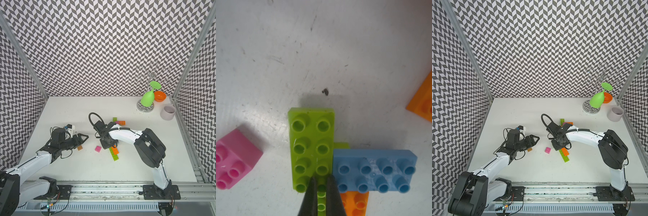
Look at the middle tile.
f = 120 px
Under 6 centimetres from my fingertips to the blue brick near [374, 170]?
Yes

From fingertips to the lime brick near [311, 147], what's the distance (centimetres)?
3.0 centimetres

